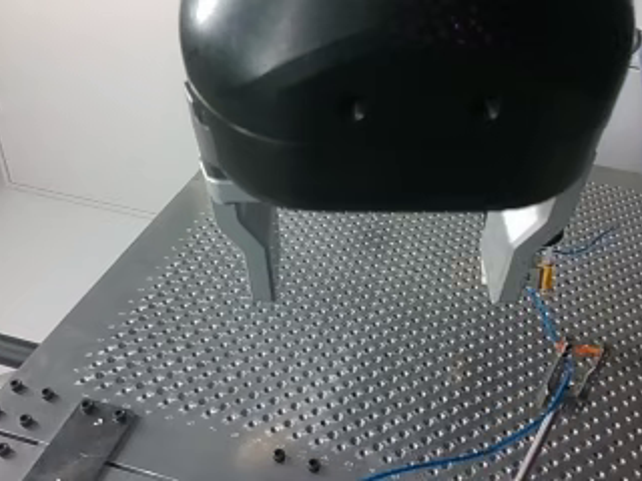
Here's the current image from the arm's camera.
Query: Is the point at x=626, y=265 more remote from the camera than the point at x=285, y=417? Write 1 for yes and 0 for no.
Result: 1
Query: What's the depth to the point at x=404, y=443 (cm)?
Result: Estimated at 52.5 cm.
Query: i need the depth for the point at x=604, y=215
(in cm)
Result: 85.9 cm.
